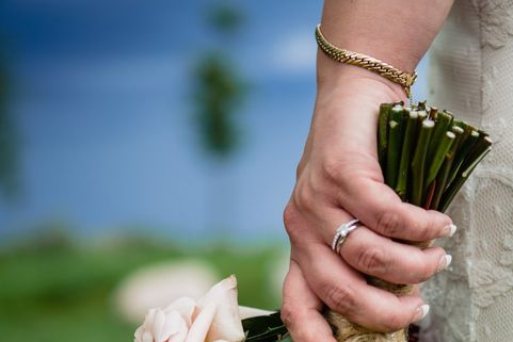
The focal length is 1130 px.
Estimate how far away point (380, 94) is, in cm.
62.7
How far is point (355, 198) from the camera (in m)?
0.584
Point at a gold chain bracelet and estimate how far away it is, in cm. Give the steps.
Position in the image: (366, 63)
Edge pixels: (316, 39), (413, 83)
Size in the image = sqrt((413 - 316)**2 + (83 - 39)**2) = 107 px
True size ~ 6.0 cm
Depth = focal length * true size / size in the image = 1130 * 6.0 / 107 = 63.4 cm
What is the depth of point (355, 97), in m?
0.620
